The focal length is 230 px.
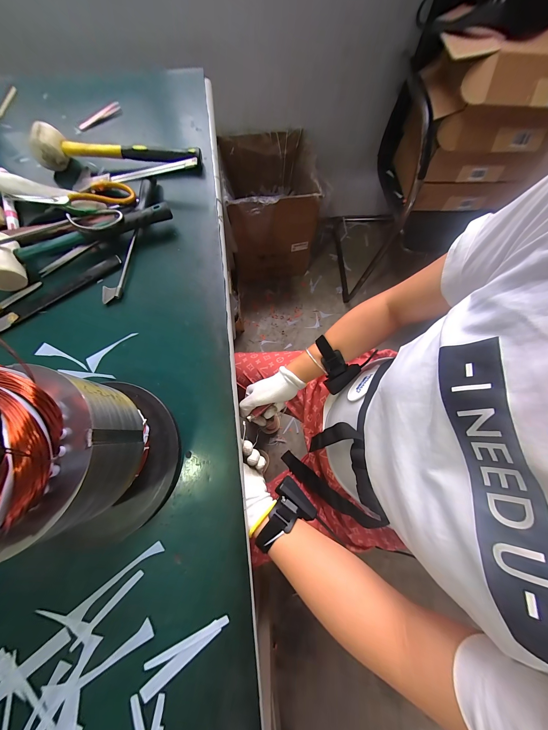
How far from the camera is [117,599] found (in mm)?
274

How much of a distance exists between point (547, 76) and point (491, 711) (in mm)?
1134

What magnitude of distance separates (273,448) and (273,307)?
0.703m

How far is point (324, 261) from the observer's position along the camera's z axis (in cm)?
132.7

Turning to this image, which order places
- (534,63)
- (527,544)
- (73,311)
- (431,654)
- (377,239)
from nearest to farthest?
(527,544), (431,654), (73,311), (534,63), (377,239)

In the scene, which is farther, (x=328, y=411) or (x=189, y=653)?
(x=328, y=411)

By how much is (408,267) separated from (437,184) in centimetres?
46.9

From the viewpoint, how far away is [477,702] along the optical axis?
0.570ft

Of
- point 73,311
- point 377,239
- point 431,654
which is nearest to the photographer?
point 431,654

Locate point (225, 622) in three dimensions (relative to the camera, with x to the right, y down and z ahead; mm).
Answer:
(-56, 299, 271)

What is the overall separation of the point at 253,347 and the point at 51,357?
0.868 m

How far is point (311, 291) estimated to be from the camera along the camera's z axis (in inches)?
50.83

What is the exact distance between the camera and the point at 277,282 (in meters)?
1.242

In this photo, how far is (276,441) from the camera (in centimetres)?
105.5

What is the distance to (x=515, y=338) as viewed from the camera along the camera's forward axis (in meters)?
0.167

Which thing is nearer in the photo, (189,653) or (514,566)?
(514,566)

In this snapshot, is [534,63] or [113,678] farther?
[534,63]

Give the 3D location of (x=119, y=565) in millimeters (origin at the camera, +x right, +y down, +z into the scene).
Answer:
(-188, 243, 284)

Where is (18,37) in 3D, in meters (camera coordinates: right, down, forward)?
(-0.643, -0.827, 0.591)

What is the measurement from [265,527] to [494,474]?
0.267 meters

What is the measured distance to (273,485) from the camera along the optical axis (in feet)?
1.844

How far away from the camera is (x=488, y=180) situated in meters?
0.794

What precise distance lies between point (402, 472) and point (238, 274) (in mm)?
1089
